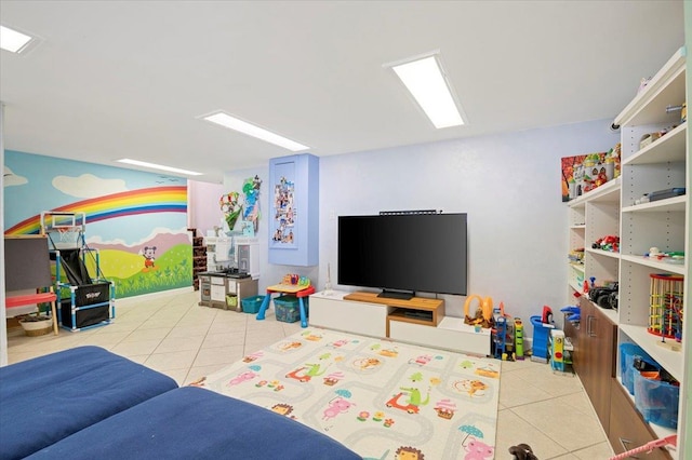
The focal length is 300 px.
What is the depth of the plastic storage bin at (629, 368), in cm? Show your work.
Edge pixels: (625, 342), (653, 370)
Physical size ≈ 21.8 cm
Apparent size = √((653 − 625)² + (370 − 342)²) = 40 px
Depth = focal length × physical size ÷ apparent size = 300 × 21.8 ÷ 40 = 163.5 cm
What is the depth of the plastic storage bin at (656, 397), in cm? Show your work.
Edge pixels: (634, 374), (675, 429)
Physical size ≈ 31.4 cm
Apparent size = √((675 − 634)² + (429 − 374)²) = 69 px
Depth = focal length × physical size ÷ apparent size = 300 × 31.4 ÷ 69 = 136.5 cm
